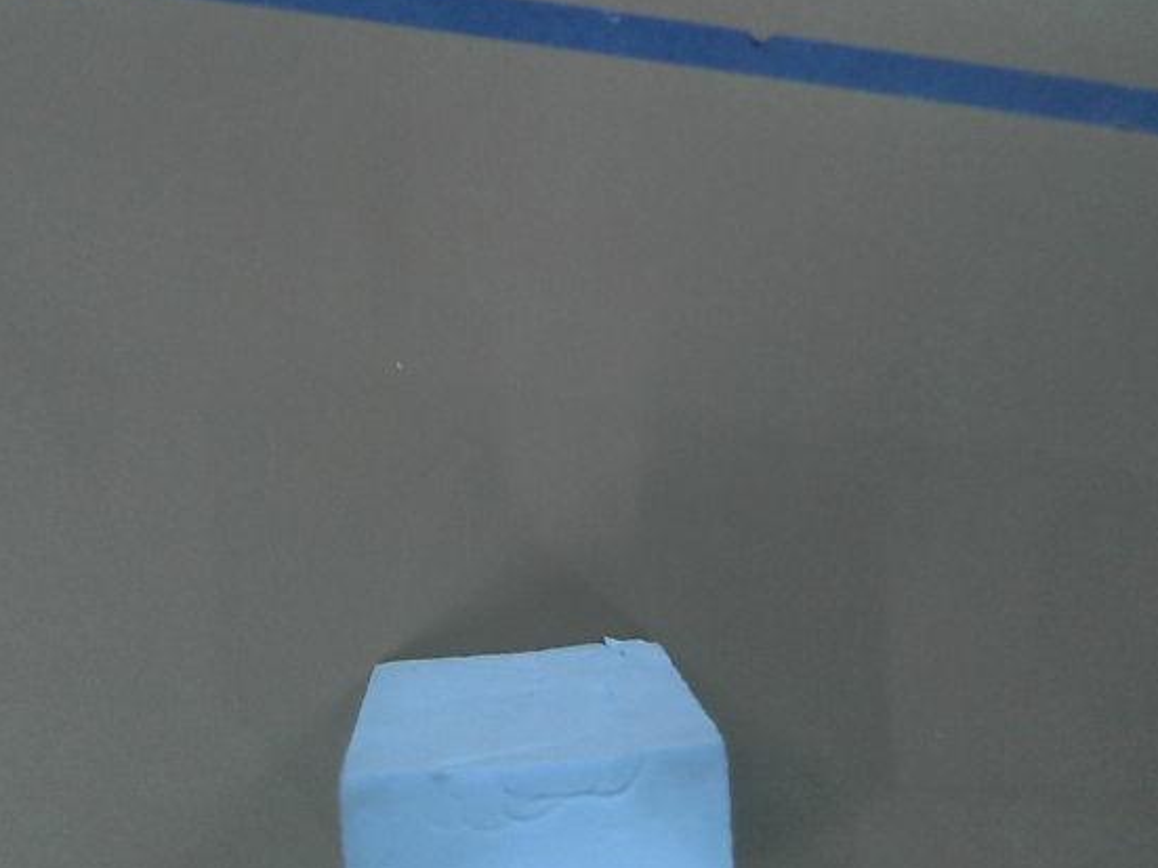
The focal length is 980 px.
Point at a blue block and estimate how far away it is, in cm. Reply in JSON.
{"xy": [568, 763], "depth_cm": 14.4}
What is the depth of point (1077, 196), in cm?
20.9
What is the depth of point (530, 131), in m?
0.206
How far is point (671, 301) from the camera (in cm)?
20.7
